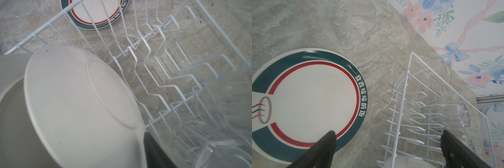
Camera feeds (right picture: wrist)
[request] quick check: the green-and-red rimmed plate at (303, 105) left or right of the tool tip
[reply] Left.
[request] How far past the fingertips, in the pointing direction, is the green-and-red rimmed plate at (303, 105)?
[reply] 8.7 centimeters.
